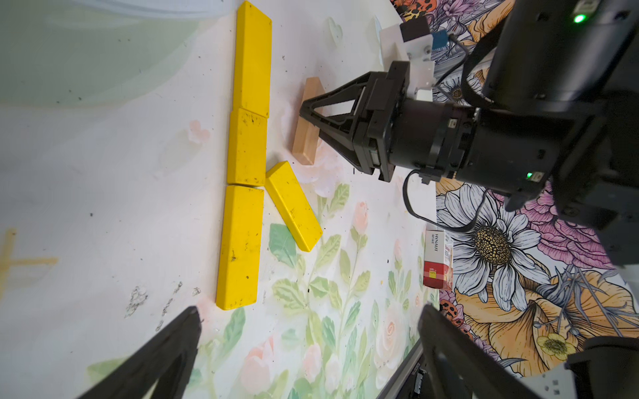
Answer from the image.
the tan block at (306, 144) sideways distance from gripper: 6 mm left
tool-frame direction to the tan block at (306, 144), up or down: up
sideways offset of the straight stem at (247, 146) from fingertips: 54 mm left
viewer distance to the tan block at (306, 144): 236 mm
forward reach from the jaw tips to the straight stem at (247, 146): 119 mm
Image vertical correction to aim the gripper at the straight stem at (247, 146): up
